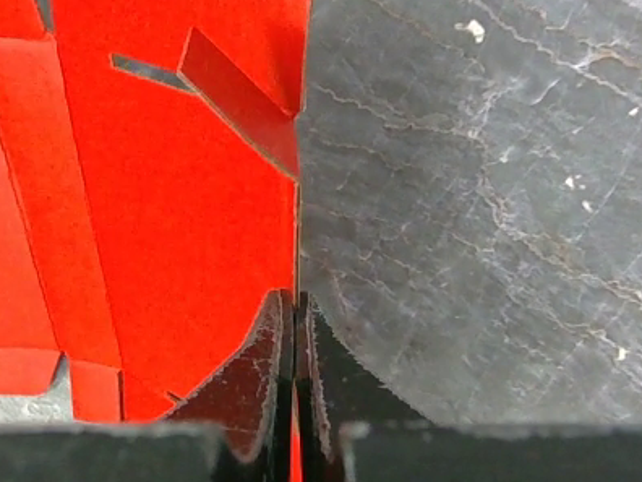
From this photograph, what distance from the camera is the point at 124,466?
0.122 ft

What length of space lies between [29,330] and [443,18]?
0.189 meters

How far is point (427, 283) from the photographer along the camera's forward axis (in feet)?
0.778

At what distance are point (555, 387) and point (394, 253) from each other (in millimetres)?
78

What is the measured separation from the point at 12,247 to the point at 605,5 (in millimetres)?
223

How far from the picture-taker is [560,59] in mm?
226

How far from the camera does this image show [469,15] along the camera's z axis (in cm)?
22.5

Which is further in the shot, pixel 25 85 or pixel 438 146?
pixel 438 146

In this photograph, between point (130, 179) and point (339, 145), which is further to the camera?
point (339, 145)

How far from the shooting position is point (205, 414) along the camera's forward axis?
0.081 meters

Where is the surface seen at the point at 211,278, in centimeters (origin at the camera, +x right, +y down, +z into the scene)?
(-3.5, 1.2, 20.1)

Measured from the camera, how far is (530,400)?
0.241m

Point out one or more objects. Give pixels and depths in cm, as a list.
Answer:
- paper box (145,180): 18.7 cm

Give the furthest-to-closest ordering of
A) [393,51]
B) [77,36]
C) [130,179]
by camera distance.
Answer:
[393,51]
[130,179]
[77,36]

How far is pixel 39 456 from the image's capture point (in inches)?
1.30

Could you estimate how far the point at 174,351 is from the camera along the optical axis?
22.3 cm

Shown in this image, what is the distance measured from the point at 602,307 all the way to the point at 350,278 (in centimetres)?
9.3

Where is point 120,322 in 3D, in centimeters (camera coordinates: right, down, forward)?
(-7.1, 2.9, 22.3)
